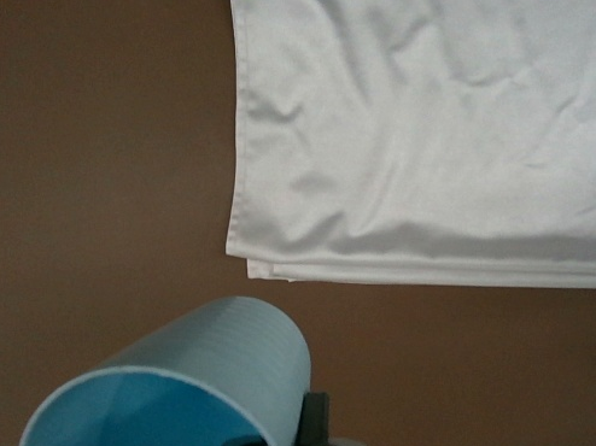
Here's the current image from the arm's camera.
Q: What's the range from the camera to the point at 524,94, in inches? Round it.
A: 18
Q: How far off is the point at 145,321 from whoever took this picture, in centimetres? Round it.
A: 54
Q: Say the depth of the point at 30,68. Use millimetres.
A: 540
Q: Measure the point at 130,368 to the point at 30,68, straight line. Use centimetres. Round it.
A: 54
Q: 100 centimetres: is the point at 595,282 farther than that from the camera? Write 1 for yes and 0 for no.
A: 0
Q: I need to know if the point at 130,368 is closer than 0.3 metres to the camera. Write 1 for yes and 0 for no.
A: 1
